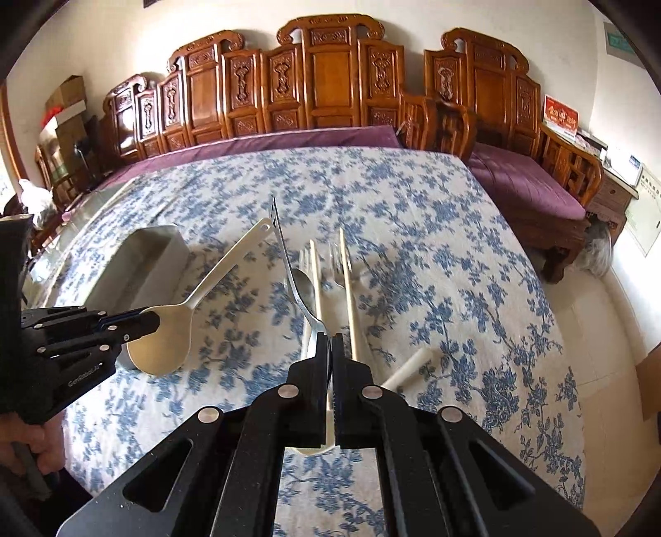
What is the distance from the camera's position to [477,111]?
2.974 ft

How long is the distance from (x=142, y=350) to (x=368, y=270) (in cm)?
26.1

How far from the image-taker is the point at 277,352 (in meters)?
0.246

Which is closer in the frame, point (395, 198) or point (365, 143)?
point (395, 198)

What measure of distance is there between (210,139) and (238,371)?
1399mm

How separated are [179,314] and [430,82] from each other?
1.349 m

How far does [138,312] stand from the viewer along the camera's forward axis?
0.159 meters

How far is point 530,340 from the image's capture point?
0.227 metres

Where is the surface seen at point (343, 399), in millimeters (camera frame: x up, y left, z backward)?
(-41, -5, -79)

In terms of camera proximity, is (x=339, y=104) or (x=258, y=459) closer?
(x=258, y=459)

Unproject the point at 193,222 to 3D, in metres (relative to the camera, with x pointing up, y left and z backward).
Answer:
(0.103, 0.249, -0.412)

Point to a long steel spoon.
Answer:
[289, 264]

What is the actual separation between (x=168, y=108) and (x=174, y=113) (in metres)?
0.069

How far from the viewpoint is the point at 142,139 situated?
1146 millimetres

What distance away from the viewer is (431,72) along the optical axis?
0.850m

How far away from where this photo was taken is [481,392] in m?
0.199

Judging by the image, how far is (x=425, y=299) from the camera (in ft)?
0.912

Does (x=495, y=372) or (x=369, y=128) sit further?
(x=369, y=128)
